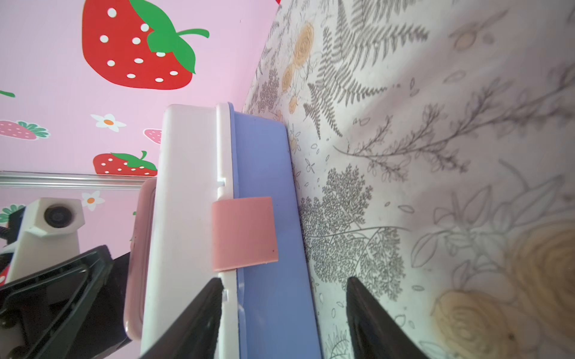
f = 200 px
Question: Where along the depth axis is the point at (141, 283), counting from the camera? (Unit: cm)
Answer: approx. 15.1cm

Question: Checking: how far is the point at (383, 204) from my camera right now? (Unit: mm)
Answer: approx. 122mm

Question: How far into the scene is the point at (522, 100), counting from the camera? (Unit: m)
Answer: approx. 0.073m

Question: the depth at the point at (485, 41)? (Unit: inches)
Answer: approx. 3.3in

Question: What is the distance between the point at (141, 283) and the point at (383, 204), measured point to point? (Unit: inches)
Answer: approx. 7.1in

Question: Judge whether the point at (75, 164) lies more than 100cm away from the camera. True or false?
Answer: false

